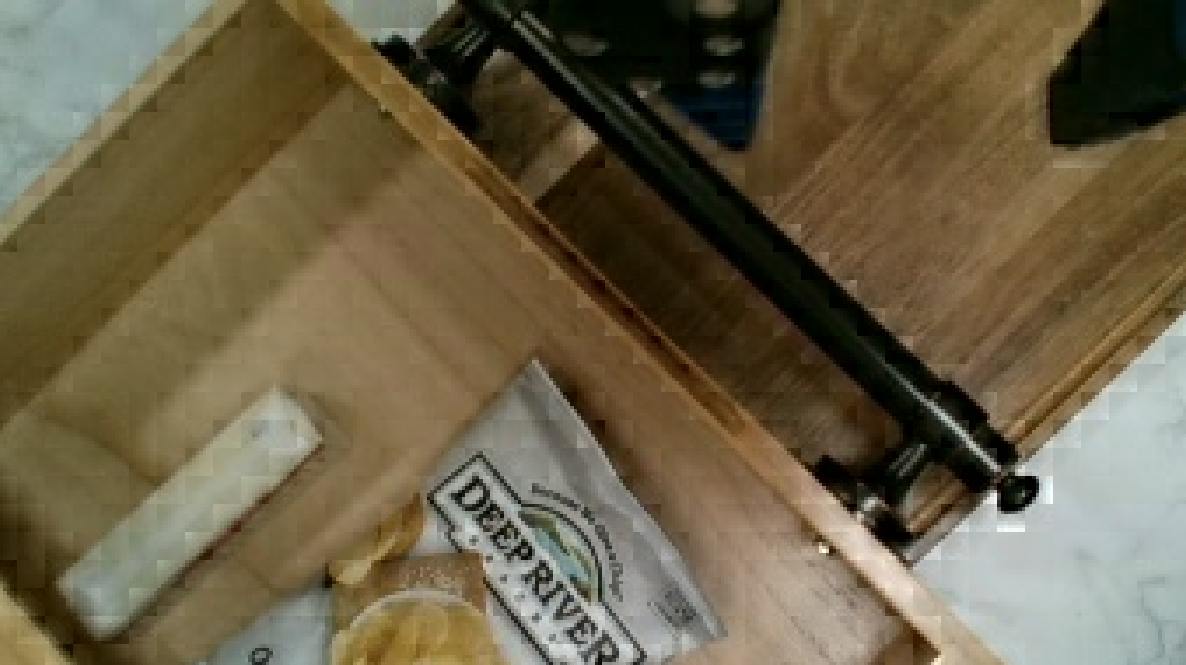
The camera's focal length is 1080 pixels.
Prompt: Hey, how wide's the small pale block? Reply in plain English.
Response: About 30 millimeters, judging by the image.

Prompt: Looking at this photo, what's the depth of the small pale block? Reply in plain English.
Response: About 419 millimeters.

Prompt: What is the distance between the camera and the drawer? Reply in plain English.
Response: Estimated at 462 millimeters.

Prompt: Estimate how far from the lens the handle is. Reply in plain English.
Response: About 389 millimeters.

